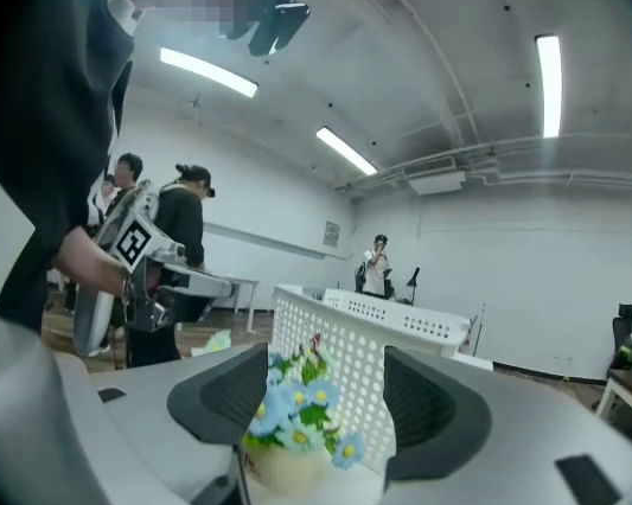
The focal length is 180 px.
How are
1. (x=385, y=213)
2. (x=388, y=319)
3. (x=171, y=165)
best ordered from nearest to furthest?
1. (x=388, y=319)
2. (x=171, y=165)
3. (x=385, y=213)

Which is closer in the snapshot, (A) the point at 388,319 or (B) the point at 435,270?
(A) the point at 388,319

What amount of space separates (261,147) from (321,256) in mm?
2569

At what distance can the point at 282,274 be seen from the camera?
3507mm

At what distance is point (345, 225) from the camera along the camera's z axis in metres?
4.389

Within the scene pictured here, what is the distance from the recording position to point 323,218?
3972mm

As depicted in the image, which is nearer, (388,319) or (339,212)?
(388,319)

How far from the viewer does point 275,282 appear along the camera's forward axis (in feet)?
11.228

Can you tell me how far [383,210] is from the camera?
12.848ft

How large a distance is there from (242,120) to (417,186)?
3.230 meters

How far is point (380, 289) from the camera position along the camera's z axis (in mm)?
2384

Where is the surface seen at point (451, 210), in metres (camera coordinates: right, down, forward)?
(2.445, -0.786, 2.730)

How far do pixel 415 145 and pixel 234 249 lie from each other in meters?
3.590

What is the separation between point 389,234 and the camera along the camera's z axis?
3.716 metres

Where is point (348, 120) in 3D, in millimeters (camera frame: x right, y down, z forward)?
(470, -2048, 2391)

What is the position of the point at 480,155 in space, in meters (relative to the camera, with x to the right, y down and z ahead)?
(2.479, -1.505, 1.923)

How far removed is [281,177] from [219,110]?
5.213 feet

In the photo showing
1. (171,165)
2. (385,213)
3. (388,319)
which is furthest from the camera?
(385,213)

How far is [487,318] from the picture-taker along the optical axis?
1983 millimetres

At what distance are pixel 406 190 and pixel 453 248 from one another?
64.09 inches

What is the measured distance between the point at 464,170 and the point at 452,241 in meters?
1.216

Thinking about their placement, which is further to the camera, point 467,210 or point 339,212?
point 339,212

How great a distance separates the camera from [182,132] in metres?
2.224
